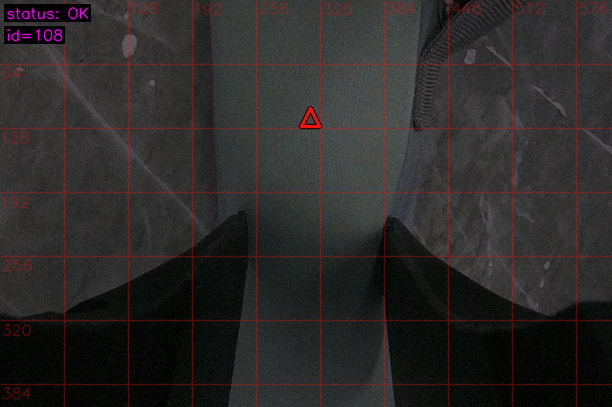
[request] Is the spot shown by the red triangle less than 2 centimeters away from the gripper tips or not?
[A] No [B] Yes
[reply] [A]
